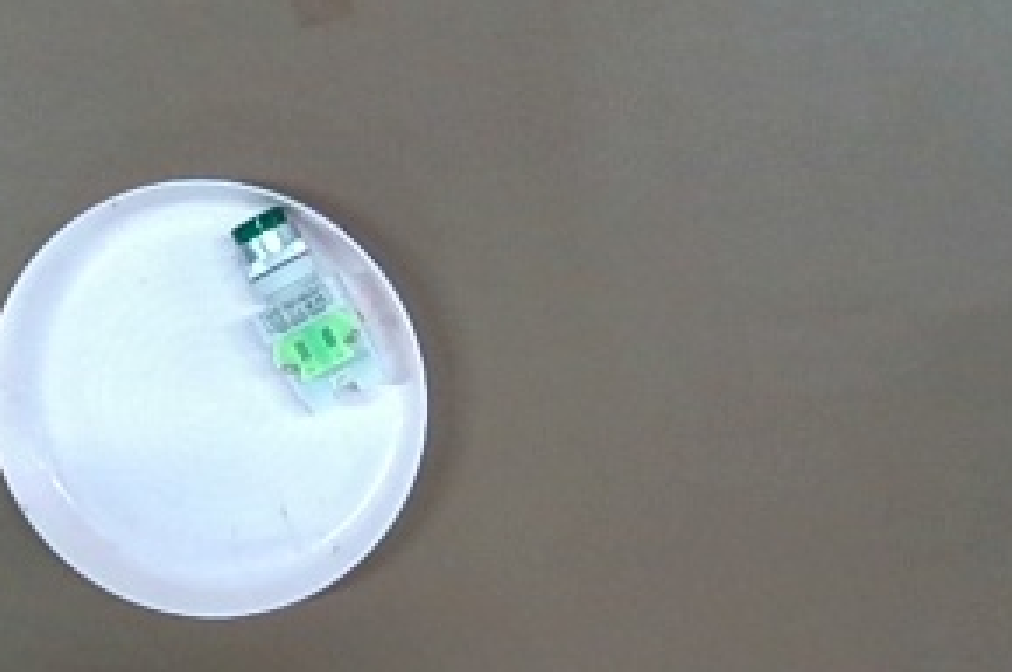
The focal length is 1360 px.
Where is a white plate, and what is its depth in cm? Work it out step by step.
Location: (166, 460)
Edges: (206, 180), (206, 614)
Size in the image = 614 - 180 = 434 px
Actual size ≈ 18.5 cm
Distance from the camera = focal length * actual size / size in the image = 1360 * 18.5 / 434 = 58.0 cm
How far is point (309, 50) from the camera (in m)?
0.56
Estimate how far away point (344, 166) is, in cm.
56.3
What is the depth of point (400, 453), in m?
0.57
